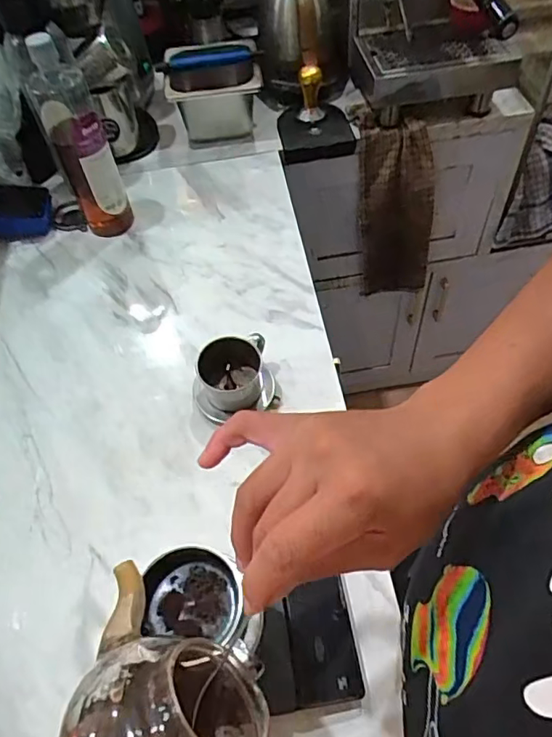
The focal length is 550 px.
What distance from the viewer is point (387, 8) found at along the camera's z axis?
0.90m

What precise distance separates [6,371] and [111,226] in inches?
11.01

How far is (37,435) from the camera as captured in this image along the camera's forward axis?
63.9cm

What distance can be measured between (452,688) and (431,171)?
904mm

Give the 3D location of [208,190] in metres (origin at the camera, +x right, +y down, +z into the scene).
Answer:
(-0.110, -0.288, 0.883)

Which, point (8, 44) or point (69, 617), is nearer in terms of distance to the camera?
point (69, 617)

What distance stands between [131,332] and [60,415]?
0.452 feet

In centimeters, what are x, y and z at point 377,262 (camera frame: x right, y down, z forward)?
(21.7, -22.7, 116.5)

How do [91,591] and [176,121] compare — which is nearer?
[91,591]

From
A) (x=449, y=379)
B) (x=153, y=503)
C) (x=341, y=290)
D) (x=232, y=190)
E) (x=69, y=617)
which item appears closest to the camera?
(x=449, y=379)

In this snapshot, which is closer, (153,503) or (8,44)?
(153,503)

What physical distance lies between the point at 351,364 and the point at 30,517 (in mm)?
992

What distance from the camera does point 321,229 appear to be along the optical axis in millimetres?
1075

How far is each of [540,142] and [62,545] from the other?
1.08m

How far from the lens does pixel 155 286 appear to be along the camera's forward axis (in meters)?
0.76

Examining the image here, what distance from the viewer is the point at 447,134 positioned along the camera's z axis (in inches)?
37.13

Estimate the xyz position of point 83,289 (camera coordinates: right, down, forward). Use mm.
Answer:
(-272, -111, 771)

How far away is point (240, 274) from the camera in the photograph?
0.77 metres

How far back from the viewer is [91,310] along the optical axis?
0.75m

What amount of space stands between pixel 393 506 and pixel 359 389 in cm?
131.8

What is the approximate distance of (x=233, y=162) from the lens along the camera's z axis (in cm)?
91.3

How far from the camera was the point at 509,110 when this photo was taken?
937 mm

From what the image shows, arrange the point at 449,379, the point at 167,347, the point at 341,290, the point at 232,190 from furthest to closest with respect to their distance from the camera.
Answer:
the point at 341,290
the point at 232,190
the point at 167,347
the point at 449,379
